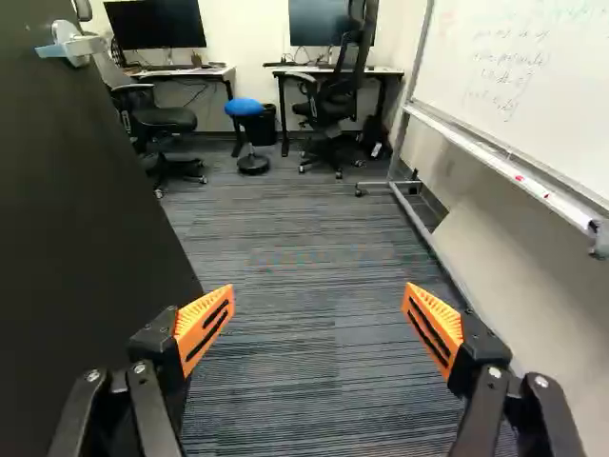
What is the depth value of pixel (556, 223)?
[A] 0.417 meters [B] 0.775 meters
B
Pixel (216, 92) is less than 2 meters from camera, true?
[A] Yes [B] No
B
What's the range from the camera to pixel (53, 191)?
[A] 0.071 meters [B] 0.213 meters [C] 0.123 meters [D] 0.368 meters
D
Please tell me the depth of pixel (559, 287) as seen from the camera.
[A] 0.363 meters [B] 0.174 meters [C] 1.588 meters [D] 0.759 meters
D
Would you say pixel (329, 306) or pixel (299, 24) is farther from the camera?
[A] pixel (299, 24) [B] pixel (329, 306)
A
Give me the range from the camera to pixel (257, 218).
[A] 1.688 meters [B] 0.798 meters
A
